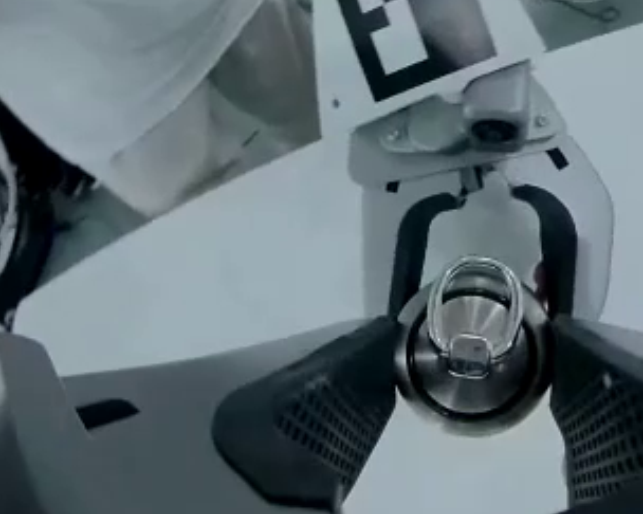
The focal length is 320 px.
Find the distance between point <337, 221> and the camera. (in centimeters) Close to 27.9 cm.
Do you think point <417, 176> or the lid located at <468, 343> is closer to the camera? The lid located at <468, 343> is the nearer one.
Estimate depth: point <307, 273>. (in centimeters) About 27.9 cm from the camera.
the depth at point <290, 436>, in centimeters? About 5.9 cm from the camera.
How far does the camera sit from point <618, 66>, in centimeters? Roughly 18.0 cm from the viewpoint.
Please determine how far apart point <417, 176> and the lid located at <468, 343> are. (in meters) Around 0.082 m, point to point.
